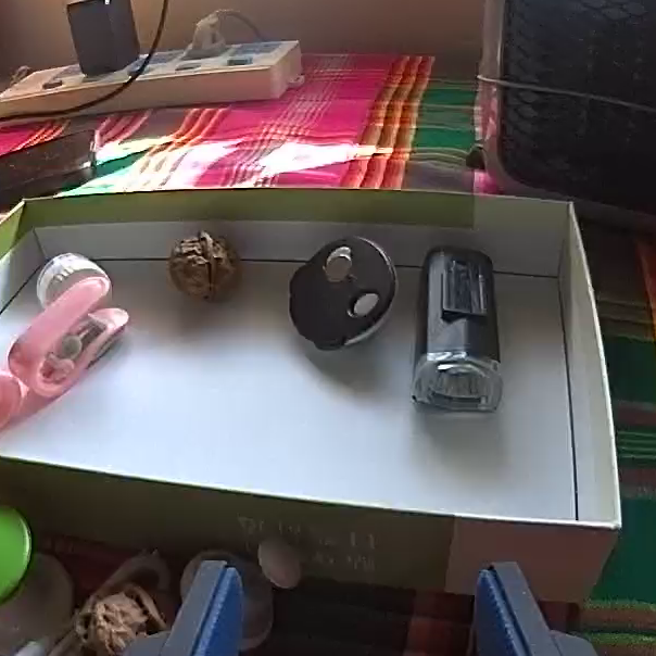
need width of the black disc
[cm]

4.1 cm.

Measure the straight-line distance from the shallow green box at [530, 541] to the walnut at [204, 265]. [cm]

16.0 cm.

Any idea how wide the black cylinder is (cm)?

2.4 cm.

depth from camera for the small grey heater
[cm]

23.2 cm.

